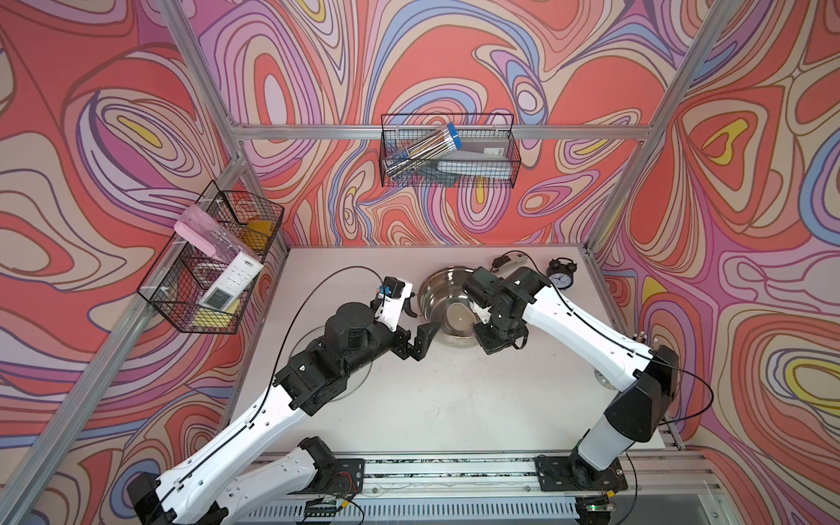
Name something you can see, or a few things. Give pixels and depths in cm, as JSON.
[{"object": "aluminium base rail", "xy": [657, 487], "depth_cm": 122.7}]
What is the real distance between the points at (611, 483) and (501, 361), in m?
0.365
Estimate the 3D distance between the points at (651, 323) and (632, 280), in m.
0.148
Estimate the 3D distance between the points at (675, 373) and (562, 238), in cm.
88.0
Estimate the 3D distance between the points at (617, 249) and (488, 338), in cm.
72.0
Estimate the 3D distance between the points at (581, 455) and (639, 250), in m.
0.664
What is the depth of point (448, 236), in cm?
123.7
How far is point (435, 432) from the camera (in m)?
0.817
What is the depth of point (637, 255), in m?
1.000
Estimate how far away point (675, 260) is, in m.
0.842
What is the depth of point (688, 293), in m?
0.806
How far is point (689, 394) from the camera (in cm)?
81.0
